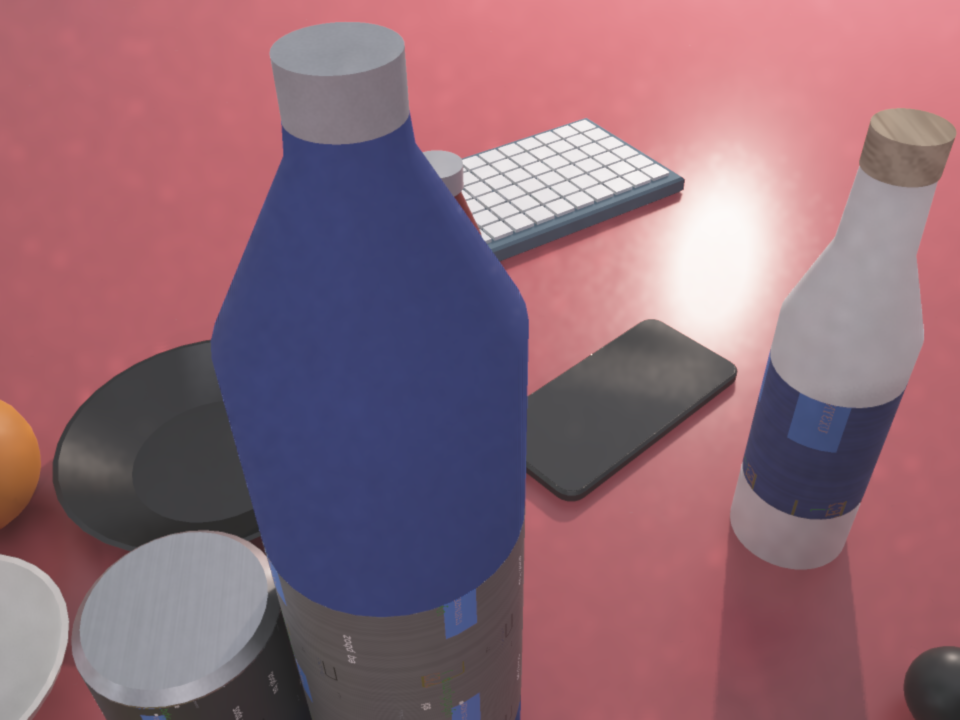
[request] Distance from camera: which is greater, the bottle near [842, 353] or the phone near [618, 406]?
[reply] the phone
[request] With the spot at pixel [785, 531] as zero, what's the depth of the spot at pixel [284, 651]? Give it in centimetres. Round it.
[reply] -11 centimetres
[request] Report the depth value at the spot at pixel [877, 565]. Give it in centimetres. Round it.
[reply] 47 centimetres
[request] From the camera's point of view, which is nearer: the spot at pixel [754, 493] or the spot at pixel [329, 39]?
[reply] the spot at pixel [329, 39]
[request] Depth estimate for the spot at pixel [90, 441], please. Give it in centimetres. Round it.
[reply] 52 centimetres
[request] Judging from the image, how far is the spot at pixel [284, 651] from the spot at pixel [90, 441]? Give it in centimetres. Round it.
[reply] 24 centimetres
